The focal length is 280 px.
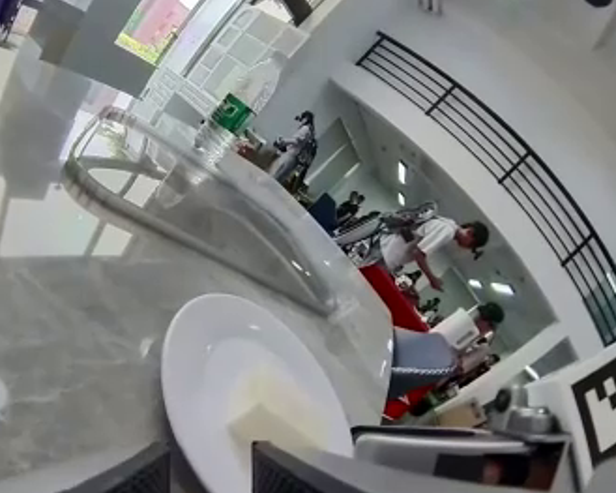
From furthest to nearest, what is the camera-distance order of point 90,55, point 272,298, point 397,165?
1. point 397,165
2. point 90,55
3. point 272,298

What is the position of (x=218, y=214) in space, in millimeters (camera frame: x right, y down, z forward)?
(-102, -39, 319)

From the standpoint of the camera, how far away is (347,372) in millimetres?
299

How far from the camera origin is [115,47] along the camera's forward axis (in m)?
1.20

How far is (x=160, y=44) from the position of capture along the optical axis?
10.275ft

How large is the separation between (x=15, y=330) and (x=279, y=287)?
247 mm

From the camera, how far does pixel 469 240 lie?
7.067 ft

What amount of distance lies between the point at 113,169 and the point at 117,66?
1.71 m

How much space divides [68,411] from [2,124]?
0.23m

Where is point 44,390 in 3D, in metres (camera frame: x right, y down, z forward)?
(-0.090, 0.049, 0.060)

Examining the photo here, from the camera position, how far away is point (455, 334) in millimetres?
1624

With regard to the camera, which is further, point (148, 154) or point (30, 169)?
point (148, 154)

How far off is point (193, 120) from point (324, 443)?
299.8 centimetres

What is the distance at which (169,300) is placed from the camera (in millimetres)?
152

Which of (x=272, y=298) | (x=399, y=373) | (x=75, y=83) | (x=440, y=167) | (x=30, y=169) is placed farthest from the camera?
(x=440, y=167)

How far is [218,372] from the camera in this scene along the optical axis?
0.14m

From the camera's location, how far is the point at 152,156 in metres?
0.30

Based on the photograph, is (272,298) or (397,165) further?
(397,165)

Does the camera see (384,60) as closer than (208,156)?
No

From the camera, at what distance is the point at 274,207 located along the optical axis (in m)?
0.63

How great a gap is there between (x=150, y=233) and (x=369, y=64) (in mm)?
5714

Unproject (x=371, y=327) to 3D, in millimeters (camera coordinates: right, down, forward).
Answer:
(126, 149, 542)

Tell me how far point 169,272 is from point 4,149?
15.1 centimetres
